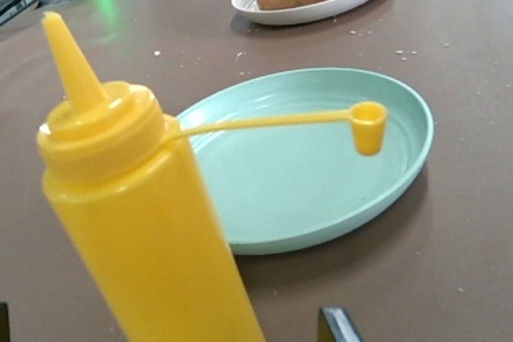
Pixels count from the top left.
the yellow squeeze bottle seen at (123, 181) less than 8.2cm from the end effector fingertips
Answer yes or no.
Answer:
yes
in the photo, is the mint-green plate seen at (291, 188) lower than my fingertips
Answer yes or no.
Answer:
no
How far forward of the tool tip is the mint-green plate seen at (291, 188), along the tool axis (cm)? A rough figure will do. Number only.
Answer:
17
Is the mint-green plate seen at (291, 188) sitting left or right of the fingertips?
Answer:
right
